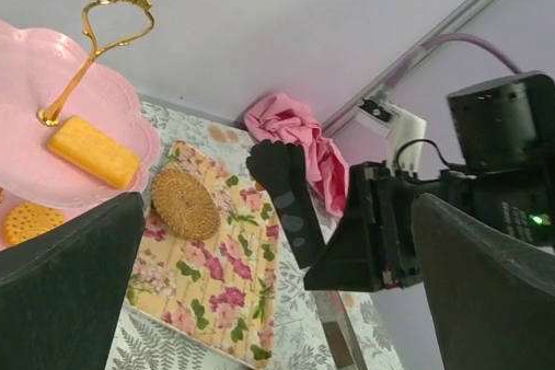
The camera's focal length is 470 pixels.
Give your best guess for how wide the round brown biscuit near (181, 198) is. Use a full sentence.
The span of the round brown biscuit near (181, 198) from edge to edge is 11.0 centimeters.
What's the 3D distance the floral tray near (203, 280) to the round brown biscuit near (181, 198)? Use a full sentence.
A straight line from the floral tray near (203, 280) to the round brown biscuit near (181, 198) would be 11.5 centimeters long.
